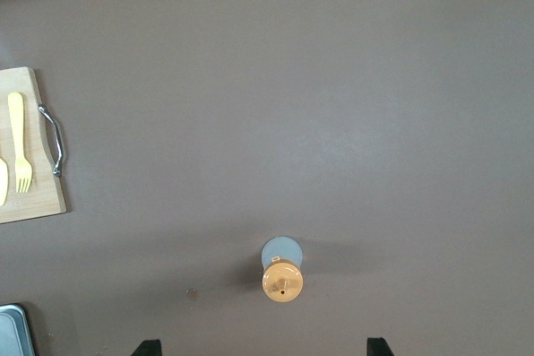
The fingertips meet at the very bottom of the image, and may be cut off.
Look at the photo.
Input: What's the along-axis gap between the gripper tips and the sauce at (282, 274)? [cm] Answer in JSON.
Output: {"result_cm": 27.8}
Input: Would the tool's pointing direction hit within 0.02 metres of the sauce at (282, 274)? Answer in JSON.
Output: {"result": false}
